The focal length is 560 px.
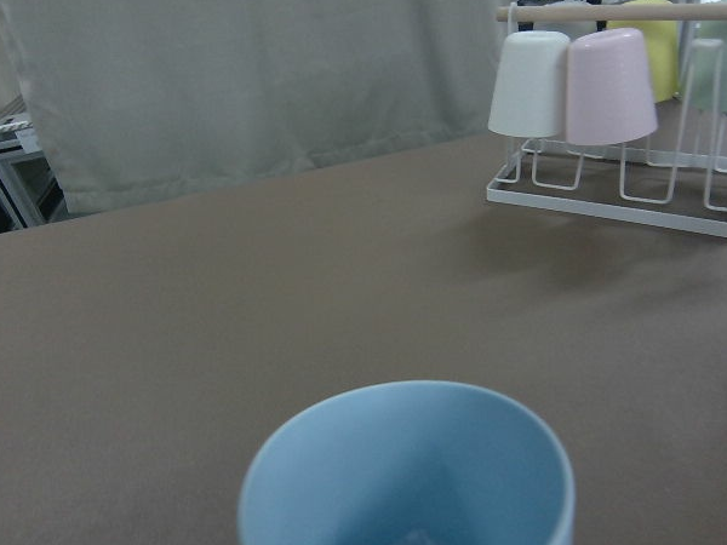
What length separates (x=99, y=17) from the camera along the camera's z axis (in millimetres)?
1099

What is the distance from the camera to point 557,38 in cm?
47.5

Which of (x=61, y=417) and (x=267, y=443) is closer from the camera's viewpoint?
(x=267, y=443)

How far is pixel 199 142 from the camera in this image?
1.25 m

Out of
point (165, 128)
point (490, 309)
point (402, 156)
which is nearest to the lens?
point (490, 309)

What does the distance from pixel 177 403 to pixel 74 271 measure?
0.27 meters

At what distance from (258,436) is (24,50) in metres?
1.09

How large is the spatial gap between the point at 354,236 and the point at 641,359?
0.29 metres

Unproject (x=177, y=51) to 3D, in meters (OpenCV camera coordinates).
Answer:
(-0.379, -0.451, 1.151)

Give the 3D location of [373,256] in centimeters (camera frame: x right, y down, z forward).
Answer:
(1.0, -1.6, 53.9)

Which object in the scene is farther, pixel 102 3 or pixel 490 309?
pixel 102 3

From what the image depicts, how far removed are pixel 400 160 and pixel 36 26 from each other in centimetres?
85.0

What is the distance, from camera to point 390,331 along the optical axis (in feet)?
1.47

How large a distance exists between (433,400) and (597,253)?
340 millimetres

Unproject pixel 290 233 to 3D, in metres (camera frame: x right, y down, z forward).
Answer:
(-0.078, -0.042, 0.600)

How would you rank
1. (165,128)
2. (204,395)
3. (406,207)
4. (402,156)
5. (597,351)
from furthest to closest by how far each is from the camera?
(165,128) → (402,156) → (406,207) → (204,395) → (597,351)

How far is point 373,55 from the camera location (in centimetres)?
120.9

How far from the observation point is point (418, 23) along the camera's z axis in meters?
1.18

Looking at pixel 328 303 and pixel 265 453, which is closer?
pixel 265 453

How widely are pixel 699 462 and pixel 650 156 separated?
0.39 metres

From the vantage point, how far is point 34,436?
16.36 inches

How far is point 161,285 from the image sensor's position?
21.83 inches

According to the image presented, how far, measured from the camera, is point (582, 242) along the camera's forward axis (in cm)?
50.5
